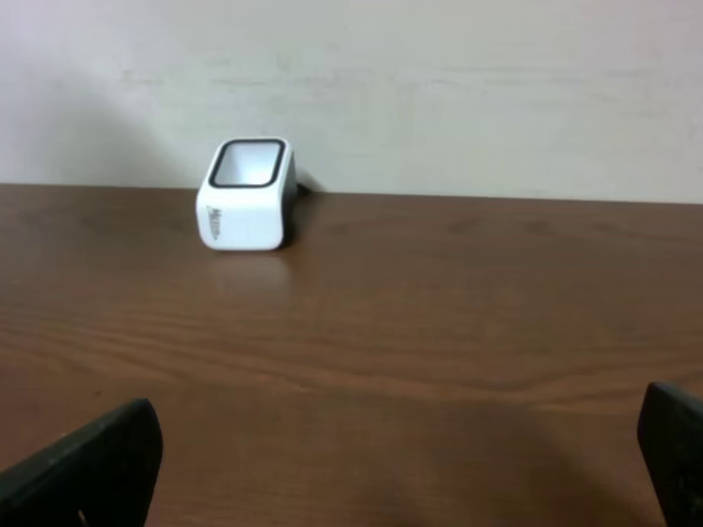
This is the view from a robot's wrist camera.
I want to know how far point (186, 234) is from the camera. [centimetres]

54.7 centimetres

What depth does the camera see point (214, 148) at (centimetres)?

63.4 centimetres

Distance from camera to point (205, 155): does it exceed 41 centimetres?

Yes

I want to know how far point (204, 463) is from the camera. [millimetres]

289 millimetres

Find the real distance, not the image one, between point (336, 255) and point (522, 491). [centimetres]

29.0 centimetres

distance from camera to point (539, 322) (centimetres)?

37.5 centimetres

